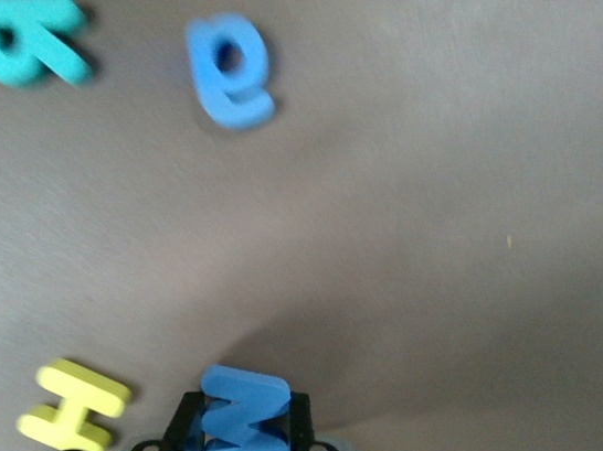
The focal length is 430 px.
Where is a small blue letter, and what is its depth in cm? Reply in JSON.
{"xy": [232, 96], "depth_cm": 13.9}
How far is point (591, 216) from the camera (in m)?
0.150
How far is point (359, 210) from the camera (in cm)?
15.0
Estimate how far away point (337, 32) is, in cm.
14.1
